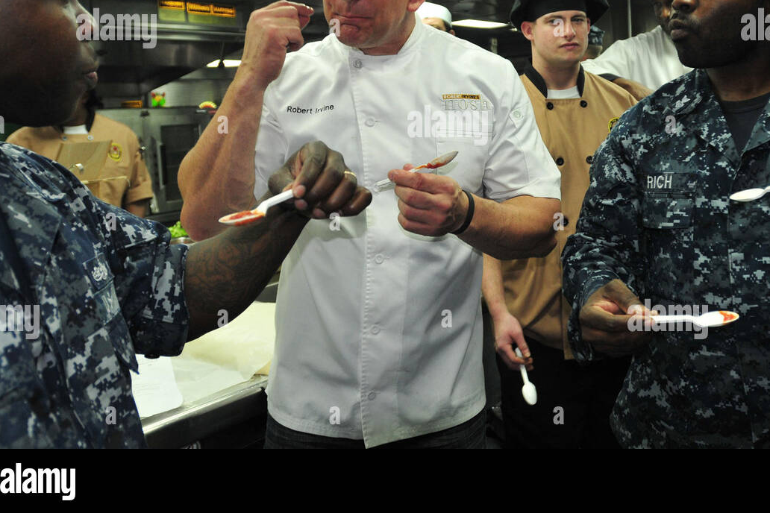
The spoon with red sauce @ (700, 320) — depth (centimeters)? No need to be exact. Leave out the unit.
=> 122
